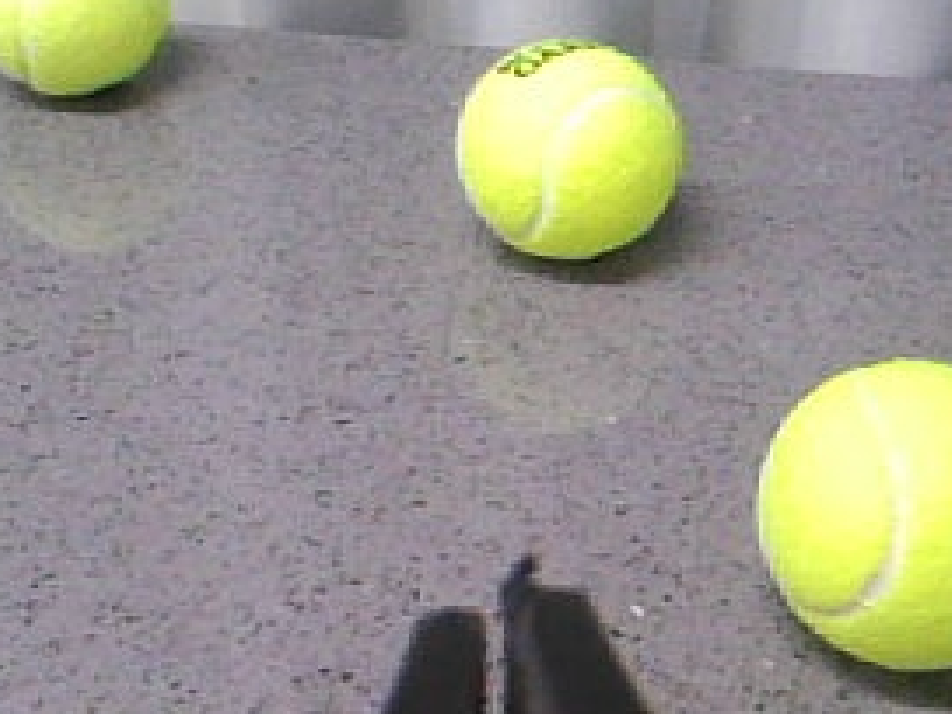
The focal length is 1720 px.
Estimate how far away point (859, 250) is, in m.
0.54
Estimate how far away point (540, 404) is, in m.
0.47
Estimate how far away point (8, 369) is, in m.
0.47
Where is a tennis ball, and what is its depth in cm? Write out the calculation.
Position in the image: (918, 498)
Edge pixels: (918, 362), (918, 666)
Size in the image = 666 − 362 = 304 px
Real size ≈ 6.4 cm
Depth = focal length × real size / size in the image = 1720 × 6.4 / 304 = 36.2 cm
